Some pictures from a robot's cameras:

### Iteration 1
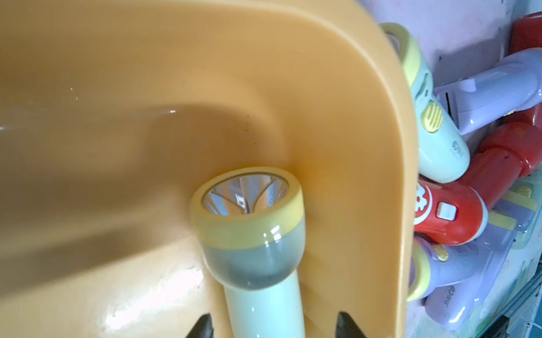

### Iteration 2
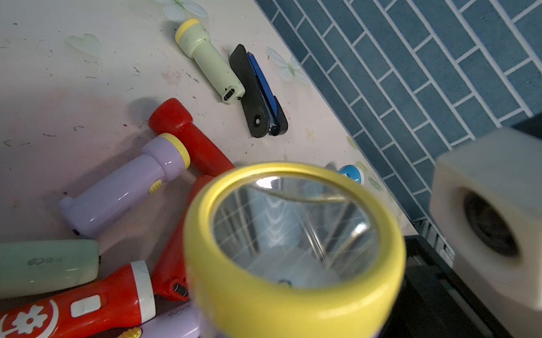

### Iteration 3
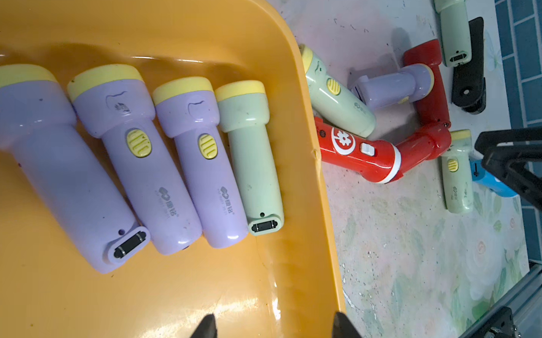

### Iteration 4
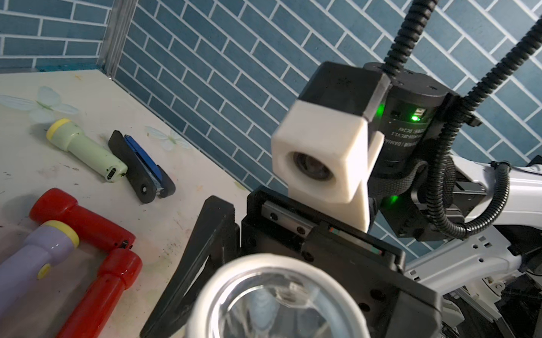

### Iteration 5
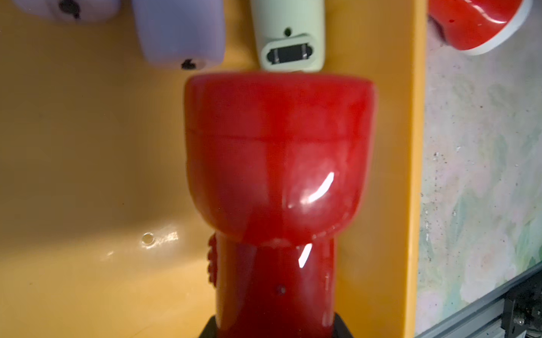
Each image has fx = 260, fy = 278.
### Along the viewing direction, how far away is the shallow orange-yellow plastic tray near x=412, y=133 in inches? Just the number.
4

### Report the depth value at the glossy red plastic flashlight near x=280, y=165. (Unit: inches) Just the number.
2

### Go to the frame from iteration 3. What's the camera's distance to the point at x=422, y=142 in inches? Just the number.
13

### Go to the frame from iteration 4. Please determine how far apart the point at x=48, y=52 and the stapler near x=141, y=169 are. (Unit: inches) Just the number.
14

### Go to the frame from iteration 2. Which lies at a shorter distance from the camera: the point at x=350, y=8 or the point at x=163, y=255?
point at x=163, y=255

